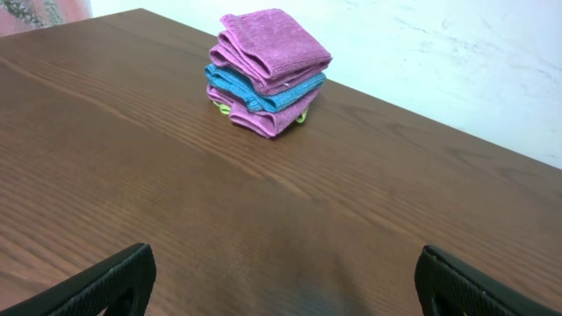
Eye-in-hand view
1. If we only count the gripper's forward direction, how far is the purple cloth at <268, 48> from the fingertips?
30.3 cm
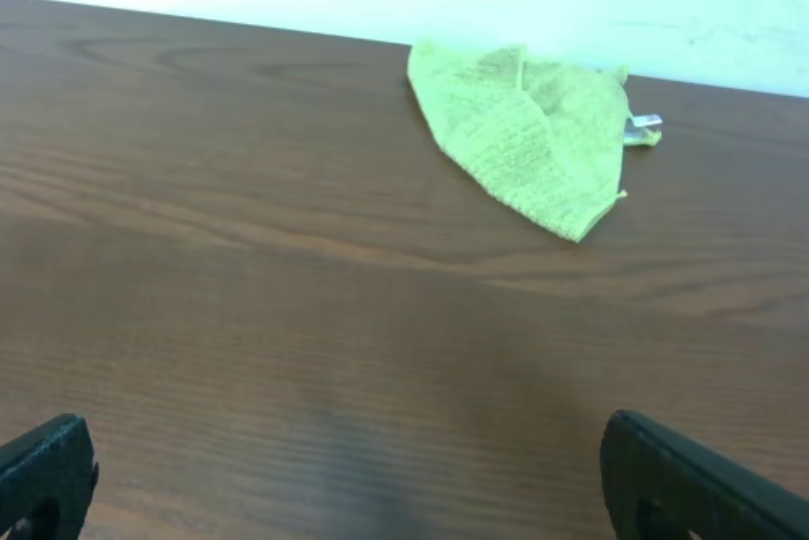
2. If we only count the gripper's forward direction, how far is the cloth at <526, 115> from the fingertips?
34.0 cm
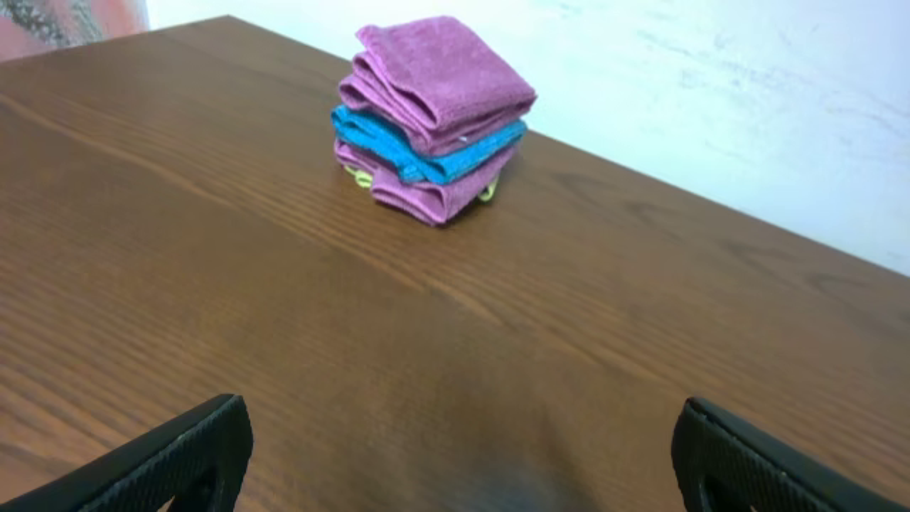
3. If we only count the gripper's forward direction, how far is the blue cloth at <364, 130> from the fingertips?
30.0 cm
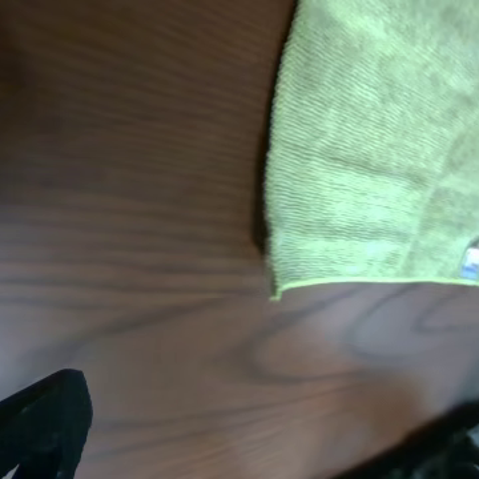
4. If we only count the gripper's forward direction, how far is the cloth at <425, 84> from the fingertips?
18.6 cm
